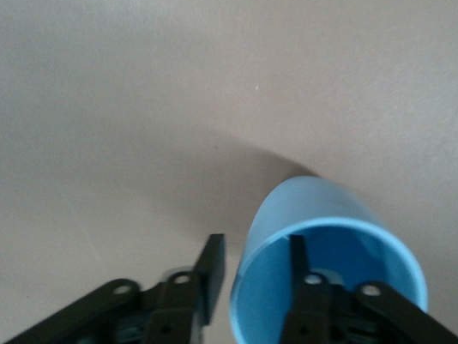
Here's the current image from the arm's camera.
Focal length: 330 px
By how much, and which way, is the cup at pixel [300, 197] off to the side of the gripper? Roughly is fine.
Right by 2 centimetres
